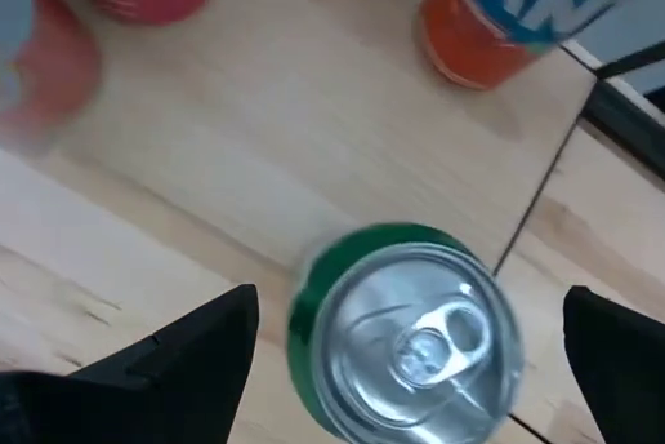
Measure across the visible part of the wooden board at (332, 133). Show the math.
True span ≈ 26.6 cm
Endpoints: (67, 133), (565, 133)
Span in pixels = 565 − 67 = 498 px
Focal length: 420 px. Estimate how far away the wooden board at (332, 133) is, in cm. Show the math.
Depth = focal length × true span ÷ span in pixels = 420 × 26.6 ÷ 498 = 22.4 cm
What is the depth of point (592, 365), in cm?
9.1
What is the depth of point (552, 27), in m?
0.15
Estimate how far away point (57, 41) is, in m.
0.16
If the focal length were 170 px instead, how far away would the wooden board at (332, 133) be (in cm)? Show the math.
Depth = focal length × true span ÷ span in pixels = 170 × 26.6 ÷ 498 = 9.1 cm
